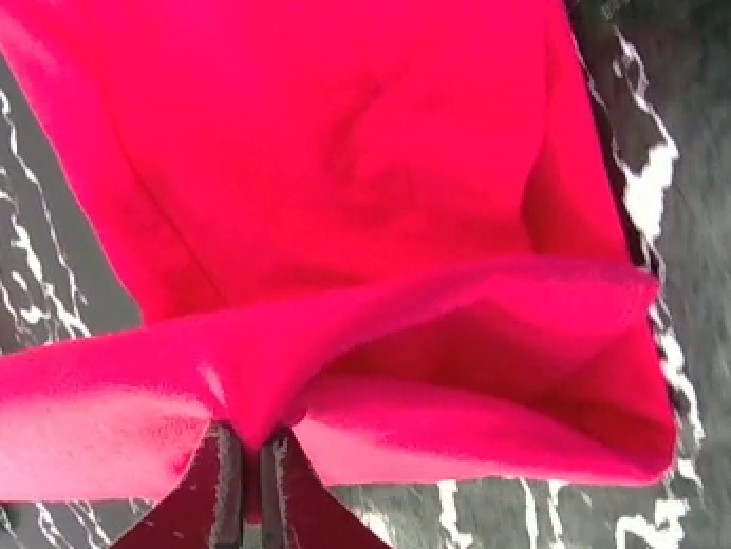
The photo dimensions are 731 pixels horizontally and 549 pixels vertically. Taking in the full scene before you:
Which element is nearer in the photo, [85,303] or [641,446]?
[641,446]

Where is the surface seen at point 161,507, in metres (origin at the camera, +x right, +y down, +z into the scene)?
(-0.025, 0.029, 0.098)

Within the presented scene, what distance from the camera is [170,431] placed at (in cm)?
15.5

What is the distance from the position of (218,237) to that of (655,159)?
16.0 cm

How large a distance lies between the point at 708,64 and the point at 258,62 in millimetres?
140

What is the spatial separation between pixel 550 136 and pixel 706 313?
7.3cm

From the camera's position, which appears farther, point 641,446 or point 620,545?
point 620,545

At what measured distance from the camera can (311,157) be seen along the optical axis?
295 millimetres

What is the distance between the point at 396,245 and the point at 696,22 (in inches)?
4.35

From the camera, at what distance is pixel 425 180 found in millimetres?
278

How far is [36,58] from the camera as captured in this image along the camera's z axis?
0.329m

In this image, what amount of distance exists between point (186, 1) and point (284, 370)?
19.7cm

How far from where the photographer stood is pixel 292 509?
0.315ft

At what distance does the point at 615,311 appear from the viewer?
0.811ft

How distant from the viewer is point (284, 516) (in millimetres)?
96

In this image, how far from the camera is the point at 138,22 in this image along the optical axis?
307 mm

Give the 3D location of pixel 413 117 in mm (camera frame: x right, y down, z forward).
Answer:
(14, -50, 272)

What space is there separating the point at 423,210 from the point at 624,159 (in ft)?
0.207

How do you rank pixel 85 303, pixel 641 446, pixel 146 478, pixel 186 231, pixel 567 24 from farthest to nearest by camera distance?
pixel 85 303, pixel 186 231, pixel 641 446, pixel 567 24, pixel 146 478

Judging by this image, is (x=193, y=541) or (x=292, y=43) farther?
(x=292, y=43)

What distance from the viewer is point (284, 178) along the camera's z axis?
0.303 metres

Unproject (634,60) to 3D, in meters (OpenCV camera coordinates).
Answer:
(0.075, -0.060, 0.249)

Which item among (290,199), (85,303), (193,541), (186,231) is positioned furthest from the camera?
(85,303)
